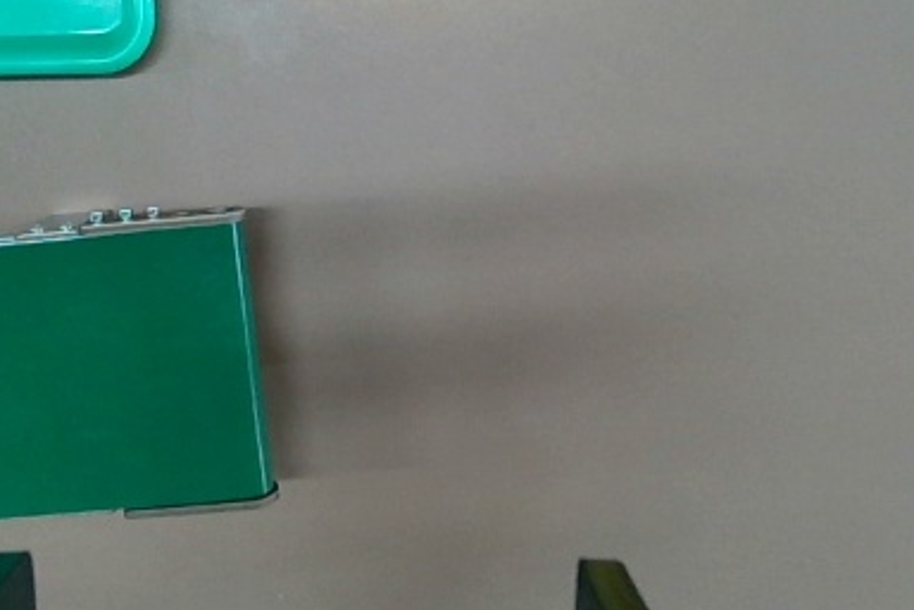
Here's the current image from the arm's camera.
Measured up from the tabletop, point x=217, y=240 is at 2.6 inches.
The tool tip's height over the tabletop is 14.7 inches.
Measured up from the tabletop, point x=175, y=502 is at 2.7 inches.
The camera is 20.6 inches above the tabletop.
